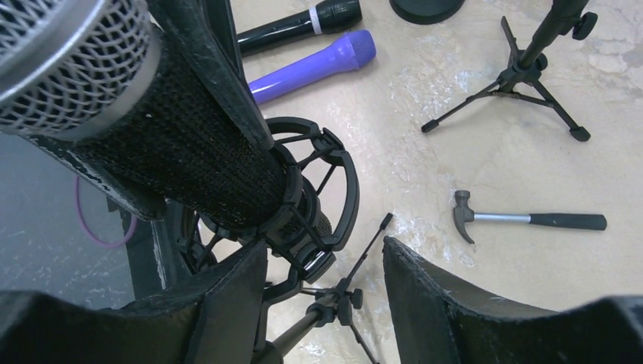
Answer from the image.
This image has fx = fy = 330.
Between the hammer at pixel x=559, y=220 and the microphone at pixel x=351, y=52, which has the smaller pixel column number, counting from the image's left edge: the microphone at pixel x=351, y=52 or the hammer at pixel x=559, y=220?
the microphone

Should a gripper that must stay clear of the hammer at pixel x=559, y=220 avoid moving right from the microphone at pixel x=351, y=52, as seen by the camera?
yes

